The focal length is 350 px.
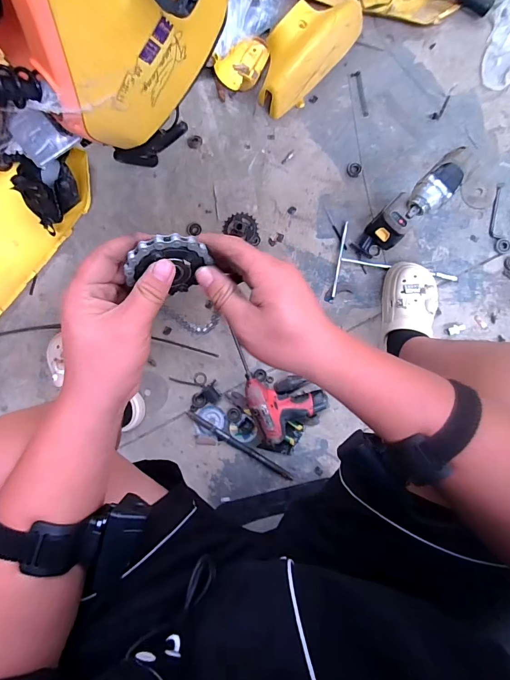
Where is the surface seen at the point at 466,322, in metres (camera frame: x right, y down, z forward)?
(0.534, -0.045, 0.884)

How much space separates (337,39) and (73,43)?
633mm

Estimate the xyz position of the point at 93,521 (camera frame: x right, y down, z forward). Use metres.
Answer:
(-0.132, 0.146, 0.294)

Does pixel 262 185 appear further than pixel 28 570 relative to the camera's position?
Yes

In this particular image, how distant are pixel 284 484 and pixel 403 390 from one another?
699 mm

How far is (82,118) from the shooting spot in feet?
1.693

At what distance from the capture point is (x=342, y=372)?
26.9 cm

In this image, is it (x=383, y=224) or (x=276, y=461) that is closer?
(x=383, y=224)

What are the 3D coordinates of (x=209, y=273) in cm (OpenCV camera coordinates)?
(-3.7, -5.4, 28.3)

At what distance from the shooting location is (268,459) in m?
0.866

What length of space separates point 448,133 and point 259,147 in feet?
1.561

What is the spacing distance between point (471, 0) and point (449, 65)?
0.156 metres

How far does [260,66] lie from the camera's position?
2.811ft

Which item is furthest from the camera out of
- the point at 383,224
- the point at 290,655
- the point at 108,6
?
the point at 383,224

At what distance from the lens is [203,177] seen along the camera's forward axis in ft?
2.837

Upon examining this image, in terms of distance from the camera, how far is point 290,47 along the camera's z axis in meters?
0.766

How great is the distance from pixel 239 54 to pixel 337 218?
1.620 ft

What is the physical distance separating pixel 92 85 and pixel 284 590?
638 mm

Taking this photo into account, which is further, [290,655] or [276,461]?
[276,461]

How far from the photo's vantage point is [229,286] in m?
0.279

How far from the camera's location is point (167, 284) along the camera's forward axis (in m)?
0.273

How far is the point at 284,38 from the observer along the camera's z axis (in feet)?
2.531

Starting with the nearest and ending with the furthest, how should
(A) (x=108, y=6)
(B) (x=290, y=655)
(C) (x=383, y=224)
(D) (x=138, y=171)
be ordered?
(B) (x=290, y=655)
(A) (x=108, y=6)
(C) (x=383, y=224)
(D) (x=138, y=171)
